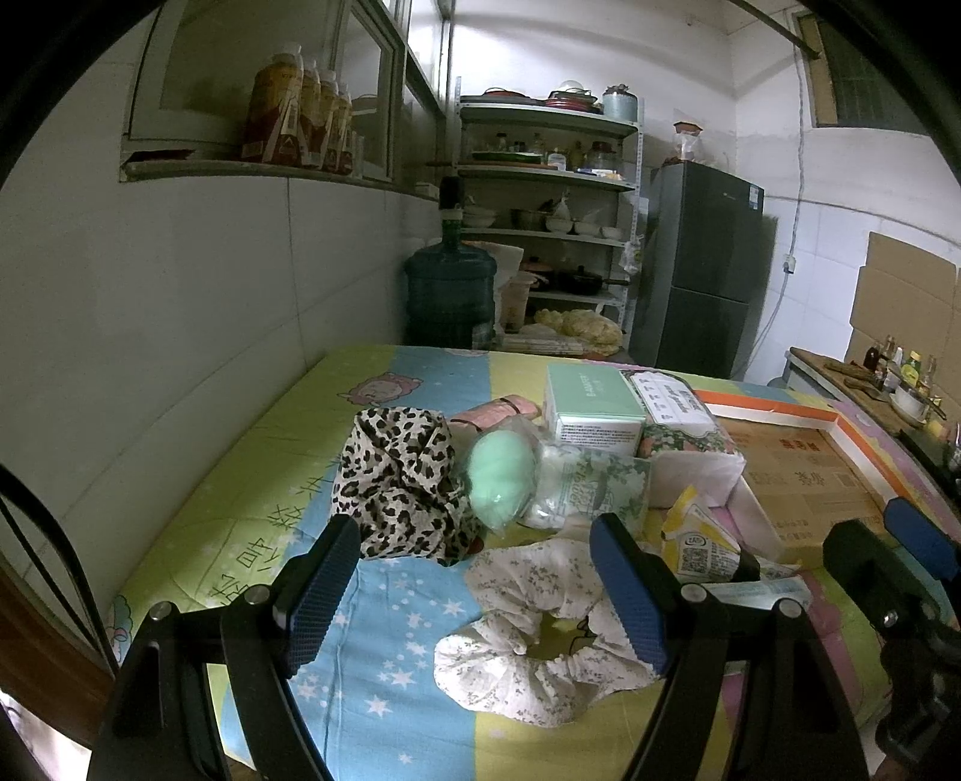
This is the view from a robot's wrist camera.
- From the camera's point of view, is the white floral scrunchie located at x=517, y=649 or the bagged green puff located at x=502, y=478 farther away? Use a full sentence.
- Depth comparison of the bagged green puff located at x=502, y=478 and the white floral scrunchie located at x=517, y=649: the farther is the bagged green puff.
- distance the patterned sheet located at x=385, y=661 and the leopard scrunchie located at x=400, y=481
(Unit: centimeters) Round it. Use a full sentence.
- As the crow flies, the patterned sheet located at x=385, y=661 to the leopard scrunchie located at x=400, y=481 is 10 centimeters.
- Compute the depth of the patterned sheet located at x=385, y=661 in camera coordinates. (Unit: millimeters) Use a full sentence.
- The patterned sheet located at x=385, y=661 is at a depth of 154 millimeters.
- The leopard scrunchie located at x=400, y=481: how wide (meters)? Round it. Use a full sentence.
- Width-wise, the leopard scrunchie located at x=400, y=481 comes in at 0.07 meters.
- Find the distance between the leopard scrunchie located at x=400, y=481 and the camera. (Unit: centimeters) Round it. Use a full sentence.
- From the lens, the leopard scrunchie located at x=400, y=481 is about 19 centimeters away.
